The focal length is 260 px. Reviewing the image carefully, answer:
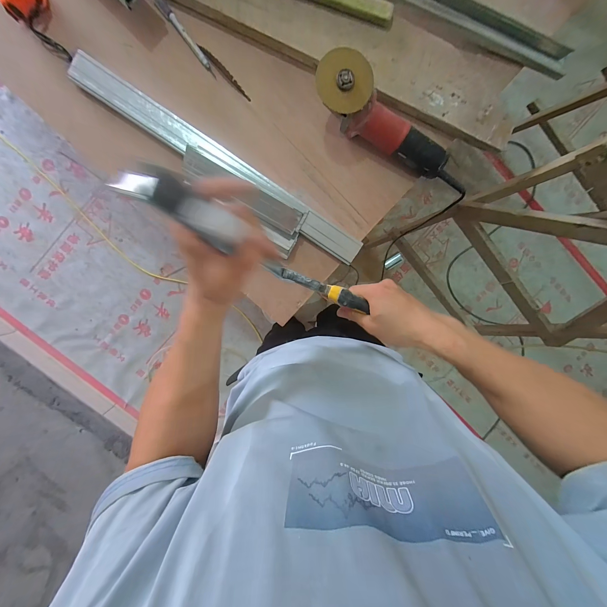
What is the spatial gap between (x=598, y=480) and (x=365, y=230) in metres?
0.459

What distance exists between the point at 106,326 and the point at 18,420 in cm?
45.0

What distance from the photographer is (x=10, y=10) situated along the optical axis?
44.1 centimetres

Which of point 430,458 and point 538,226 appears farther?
point 538,226

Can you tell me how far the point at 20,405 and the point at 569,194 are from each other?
253.6 centimetres

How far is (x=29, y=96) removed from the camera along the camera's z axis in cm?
47.0

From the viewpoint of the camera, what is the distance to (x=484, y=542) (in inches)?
6.34

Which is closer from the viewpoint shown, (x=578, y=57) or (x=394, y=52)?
(x=394, y=52)

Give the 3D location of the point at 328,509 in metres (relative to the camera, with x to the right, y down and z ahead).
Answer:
(0.017, 0.145, 0.181)

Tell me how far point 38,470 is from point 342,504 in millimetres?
1281

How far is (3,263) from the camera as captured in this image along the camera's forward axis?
3.961 ft

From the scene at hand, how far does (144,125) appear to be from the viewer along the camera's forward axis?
47.9 centimetres

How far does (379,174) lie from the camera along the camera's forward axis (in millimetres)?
517

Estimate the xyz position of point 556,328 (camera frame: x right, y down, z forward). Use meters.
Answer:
(0.757, 0.075, 0.767)

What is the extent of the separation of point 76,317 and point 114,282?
24.9 cm

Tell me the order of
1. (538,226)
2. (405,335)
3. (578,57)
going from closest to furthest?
1. (405,335)
2. (538,226)
3. (578,57)

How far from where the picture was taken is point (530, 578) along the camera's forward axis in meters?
0.146

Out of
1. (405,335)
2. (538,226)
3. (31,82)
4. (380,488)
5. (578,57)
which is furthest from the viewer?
(578,57)

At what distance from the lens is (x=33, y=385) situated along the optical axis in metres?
1.119

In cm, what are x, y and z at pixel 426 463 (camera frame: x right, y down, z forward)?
(10.5, 13.7, 21.9)

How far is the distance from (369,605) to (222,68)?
2.368 ft

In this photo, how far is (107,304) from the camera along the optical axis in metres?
1.258

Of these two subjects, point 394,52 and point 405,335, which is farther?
point 394,52
